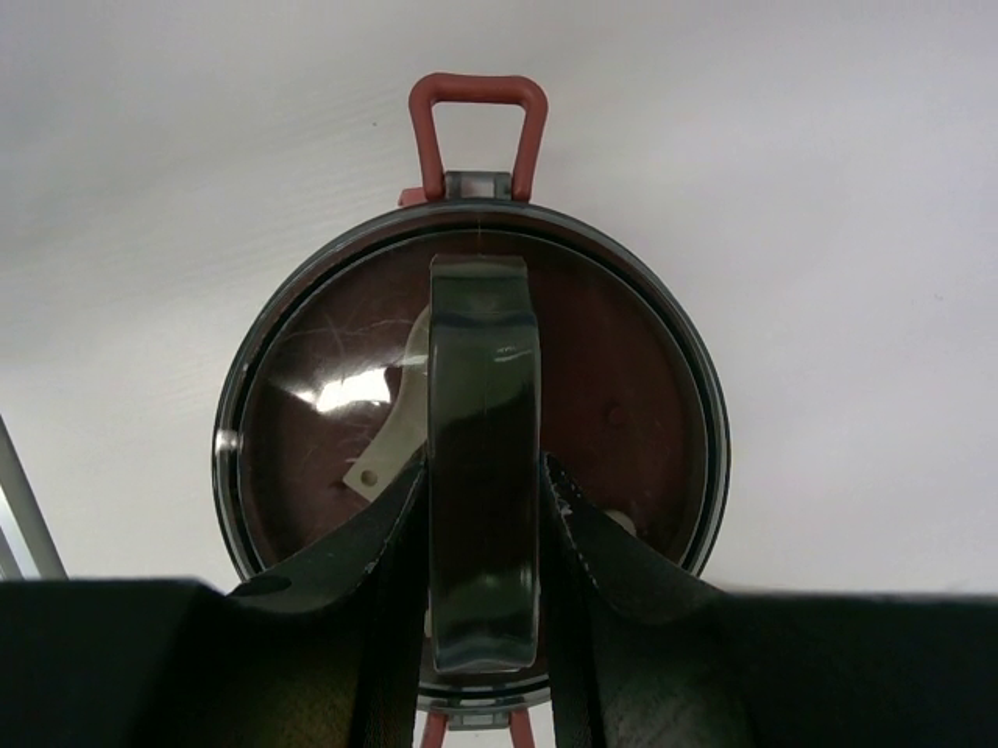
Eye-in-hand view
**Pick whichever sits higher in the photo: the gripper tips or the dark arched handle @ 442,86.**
the dark arched handle @ 442,86

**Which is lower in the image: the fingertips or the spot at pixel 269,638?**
the spot at pixel 269,638

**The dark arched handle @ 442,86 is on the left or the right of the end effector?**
left

